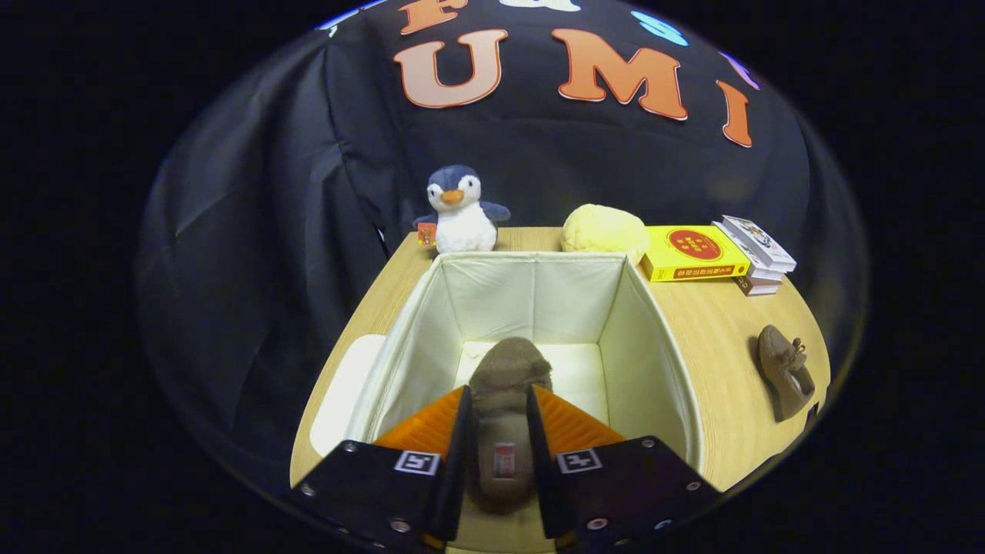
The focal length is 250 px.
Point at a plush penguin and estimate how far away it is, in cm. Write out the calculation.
Pixel: (462, 211)
Endpoints: (436, 212), (499, 204)
Size in pixels = sqrt((499 - 436)^2 + (212 - 204)^2) = 64 px
True size ≈ 11.9 cm
Distance from the camera = focal length * true size / size in pixels = 250 * 11.9 / 64 = 46.5 cm
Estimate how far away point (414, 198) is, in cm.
76.1
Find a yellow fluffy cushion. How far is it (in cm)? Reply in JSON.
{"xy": [604, 231], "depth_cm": 39.8}
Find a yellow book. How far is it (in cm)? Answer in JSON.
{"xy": [692, 252], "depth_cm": 42.3}
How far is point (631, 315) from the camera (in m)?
0.217
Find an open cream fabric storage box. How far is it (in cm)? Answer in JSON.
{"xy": [654, 338], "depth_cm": 16.6}
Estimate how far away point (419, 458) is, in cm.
6.5
